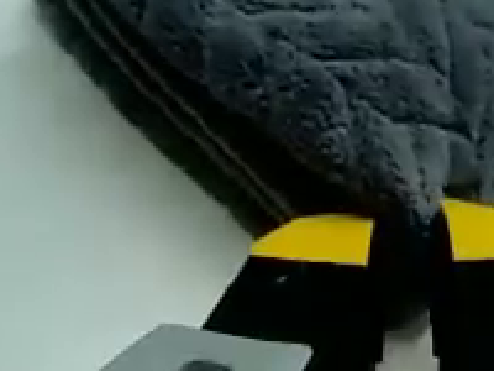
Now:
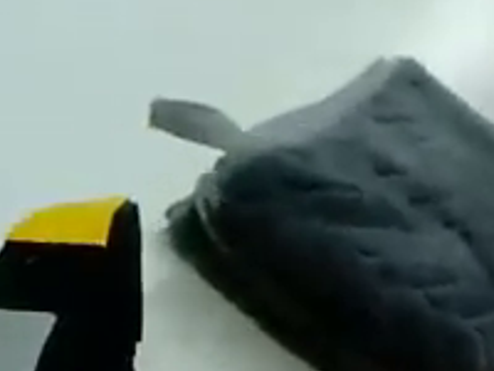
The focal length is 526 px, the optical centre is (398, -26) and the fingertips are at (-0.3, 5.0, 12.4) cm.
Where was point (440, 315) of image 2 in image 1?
[281, 49]
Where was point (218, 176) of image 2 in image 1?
out of view
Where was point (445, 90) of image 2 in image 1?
out of view
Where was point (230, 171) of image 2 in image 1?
out of view
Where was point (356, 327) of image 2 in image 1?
[188, 77]
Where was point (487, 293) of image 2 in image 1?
[380, 34]
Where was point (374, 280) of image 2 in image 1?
out of view
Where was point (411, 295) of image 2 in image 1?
[242, 20]
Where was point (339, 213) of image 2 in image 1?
out of view
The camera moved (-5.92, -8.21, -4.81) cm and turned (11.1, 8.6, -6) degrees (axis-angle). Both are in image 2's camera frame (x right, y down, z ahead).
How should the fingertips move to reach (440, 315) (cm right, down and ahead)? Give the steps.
Same point in image 1: (281, 49)
Lens distortion: significant, but it mostly cancels in the depth
Without the rotation = (281, 49) rotated by (-11.1, -8.6, 6) degrees = (173, 145)
Shift in x = 173 − 440 = -267 px
Pixels from centre = 173 − 398 = -225 px
Depth = (focal length × move right − pixels from centre × move ahead) ÷ shift = (526 × (-5.92) − (-225) × (-4.81)) ÷ (-267) = (-3113.92 − 1082.25) ÷ (-267) = -4196.17 ÷ (-267) = 15.7 cm
Right of the camera ≈ 1.5 cm
Down from the camera ≈ 12.0 cm
Offset = (right, down, depth) − fingertips = (1.5, 12.0, 15.7) − (-0.3, 5.0, 12.4) = (1.8, 7.0, 3.3) cm
If I closed now, would that point be between the fingertips? no
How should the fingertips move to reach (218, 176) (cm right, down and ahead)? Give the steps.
Same point in image 1: out of view, so can't triangulate
Estimated depth ≈ 16.9 cm
Right of the camera ≈ -6.4 cm
Down from the camera ≈ 7.2 cm
Offset = (right, down, depth) − fingertips = (-6.4, 7.2, 16.9) − (-0.3, 5.0, 12.4) = (-6.1, 2.2, 4.5) cm
If I closed now, would that point be between the fingertips? no
